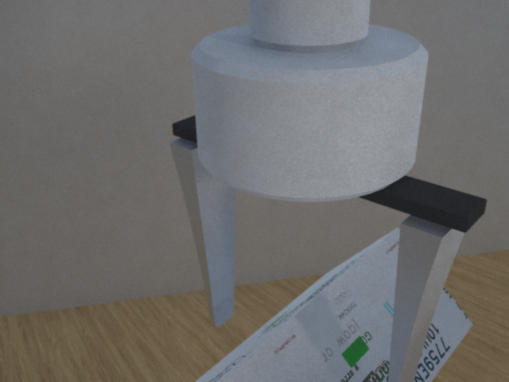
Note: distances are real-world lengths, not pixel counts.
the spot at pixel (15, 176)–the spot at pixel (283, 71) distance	2.48 m
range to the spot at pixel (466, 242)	3.48 m
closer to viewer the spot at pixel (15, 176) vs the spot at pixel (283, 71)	the spot at pixel (283, 71)
